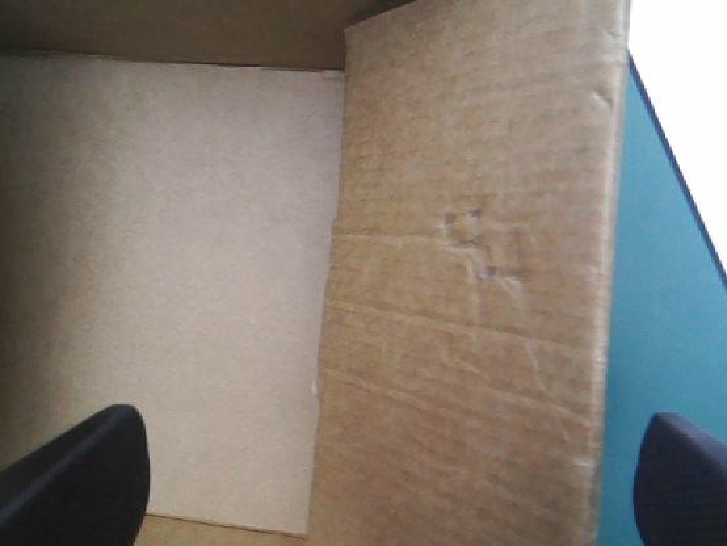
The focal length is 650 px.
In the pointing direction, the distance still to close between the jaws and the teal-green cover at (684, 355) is 6.3 cm.
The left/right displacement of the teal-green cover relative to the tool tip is 8.2 cm to the right.
